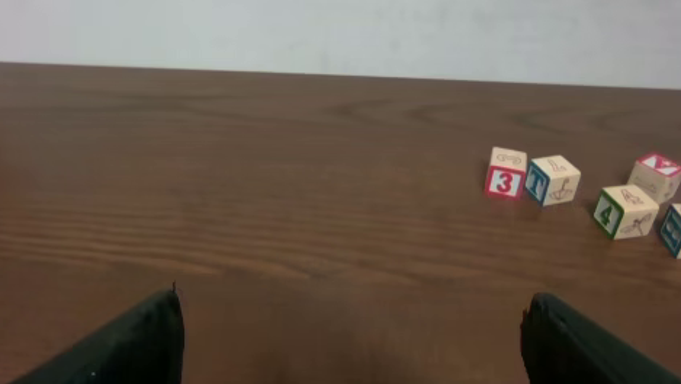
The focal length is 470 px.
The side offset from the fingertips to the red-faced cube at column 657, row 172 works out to twenty-five centimetres to the right.
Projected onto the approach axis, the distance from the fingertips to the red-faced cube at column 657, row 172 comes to twenty-six centimetres.
